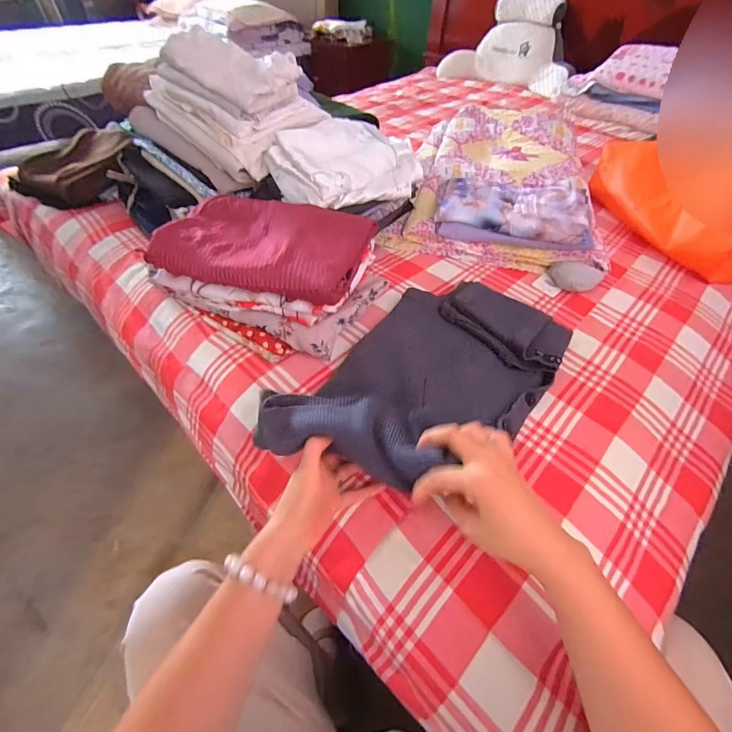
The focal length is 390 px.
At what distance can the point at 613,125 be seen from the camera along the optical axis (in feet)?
4.15

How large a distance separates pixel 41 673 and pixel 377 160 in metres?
1.14

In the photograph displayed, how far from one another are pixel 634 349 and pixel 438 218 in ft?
1.41

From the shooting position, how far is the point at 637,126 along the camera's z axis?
1.23 metres

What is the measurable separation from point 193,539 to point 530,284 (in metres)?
0.93

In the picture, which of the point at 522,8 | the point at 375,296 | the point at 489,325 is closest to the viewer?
the point at 489,325

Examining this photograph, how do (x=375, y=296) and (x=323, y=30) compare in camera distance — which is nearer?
(x=375, y=296)

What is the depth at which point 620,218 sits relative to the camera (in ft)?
2.96

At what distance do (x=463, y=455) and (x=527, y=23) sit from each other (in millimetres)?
2011

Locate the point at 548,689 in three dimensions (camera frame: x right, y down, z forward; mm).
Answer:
(168, 299, 359)

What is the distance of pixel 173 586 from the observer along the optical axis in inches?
17.97

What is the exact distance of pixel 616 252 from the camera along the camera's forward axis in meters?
0.82

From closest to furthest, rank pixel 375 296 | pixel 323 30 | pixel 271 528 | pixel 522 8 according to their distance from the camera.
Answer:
pixel 271 528 → pixel 375 296 → pixel 522 8 → pixel 323 30

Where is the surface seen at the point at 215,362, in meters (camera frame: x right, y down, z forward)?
(-0.235, -0.005, 0.610)

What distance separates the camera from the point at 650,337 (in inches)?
26.07

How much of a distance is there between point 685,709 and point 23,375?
69.01 inches

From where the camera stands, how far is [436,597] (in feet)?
1.30

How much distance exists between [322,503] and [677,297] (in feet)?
2.47

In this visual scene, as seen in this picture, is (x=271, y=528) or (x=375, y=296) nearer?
(x=271, y=528)

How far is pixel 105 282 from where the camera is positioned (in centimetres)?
77.7

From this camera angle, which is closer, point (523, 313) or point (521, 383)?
point (521, 383)

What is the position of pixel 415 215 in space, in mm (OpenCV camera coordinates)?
(106, -320, 829)

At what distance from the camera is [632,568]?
1.455 ft
